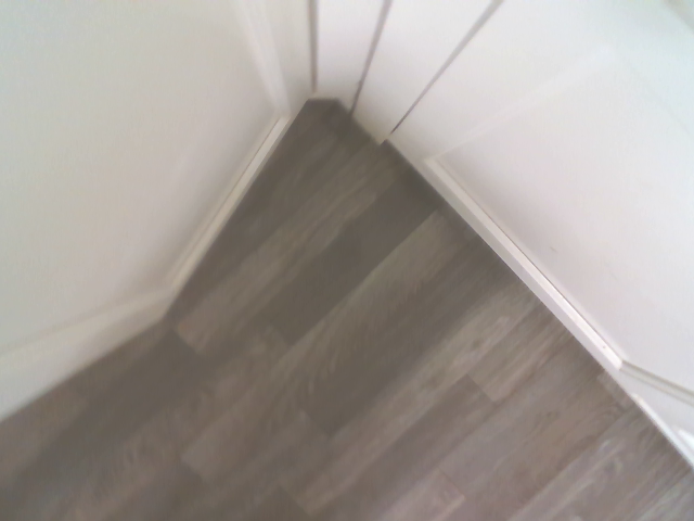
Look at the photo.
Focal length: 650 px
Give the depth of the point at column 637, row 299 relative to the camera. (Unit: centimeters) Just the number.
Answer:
55.3
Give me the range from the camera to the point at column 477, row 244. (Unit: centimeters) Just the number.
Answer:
88.9
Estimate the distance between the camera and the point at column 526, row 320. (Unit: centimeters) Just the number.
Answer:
89.9
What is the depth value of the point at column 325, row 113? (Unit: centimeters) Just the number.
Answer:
86.7
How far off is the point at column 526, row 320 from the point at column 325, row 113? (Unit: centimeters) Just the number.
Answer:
38.9
